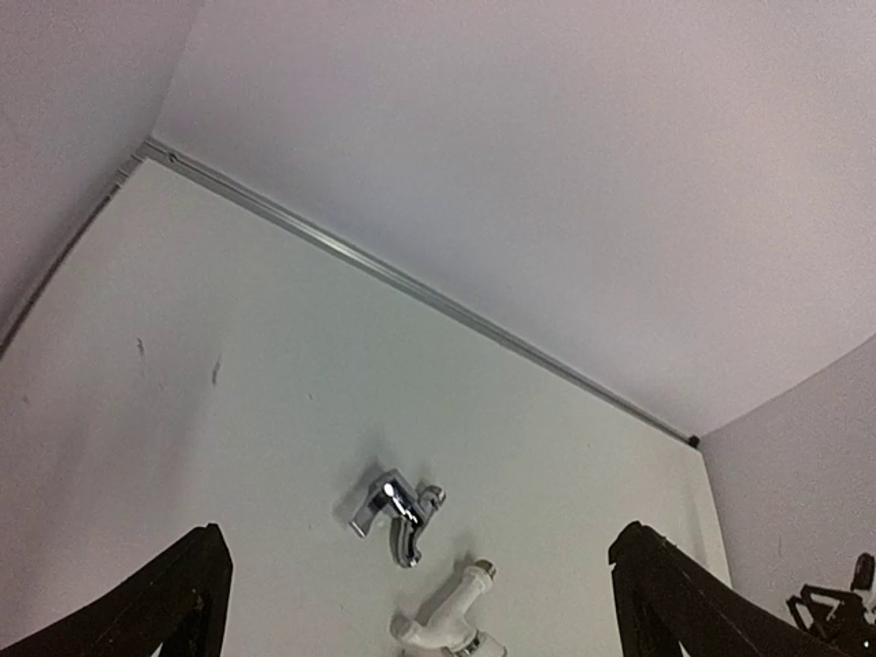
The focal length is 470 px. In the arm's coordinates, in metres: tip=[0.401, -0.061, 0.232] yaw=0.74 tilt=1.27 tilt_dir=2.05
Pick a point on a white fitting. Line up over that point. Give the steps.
White fitting: pixel (448, 630)
Going straight down, the gripper lands at: (193, 598)
Gap right in the image ≈ 0.202 m
Gap up in the image ≈ 0.001 m
Image right, in the arm's axes = (cos(yaw), sin(yaw)) = (cos(0.74), sin(0.74)) = (0.738, 0.674)
Image up, in the arm's axes = (-sin(yaw), cos(yaw)) = (-0.674, 0.738)
Move = gap right * image right + gap up * image up = 0.202 * (0.738, 0.674) + 0.001 * (-0.674, 0.738) = (0.148, 0.137) m
New position = tip + move = (0.401, -0.061) + (0.148, 0.137) = (0.549, 0.076) m
Length of the move = sqrt(0.148^2 + 0.137^2) = 0.202 m
Lined up before moving (within 0.02 m)? 0.202 >= 0.02, so no
